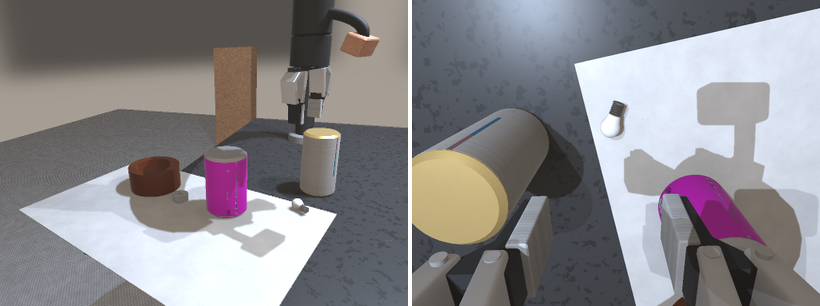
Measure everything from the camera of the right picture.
range to the can near (476,176):
6 inches
greater camera distance (the bulb near (612,120), the surface at (412,197)):
the bulb near (612,120)
the can near (476,176) to the bulb near (612,120) straight line:
5 inches
measured depth of the surface at (694,189):
10 inches
the surface at (685,183) distance to camera:
11 inches
the surface at (502,53) depth value:
10 inches
straight-line distance the surface at (412,197) to the surface at (694,189):
9 inches
depth to the surface at (679,135):
11 inches
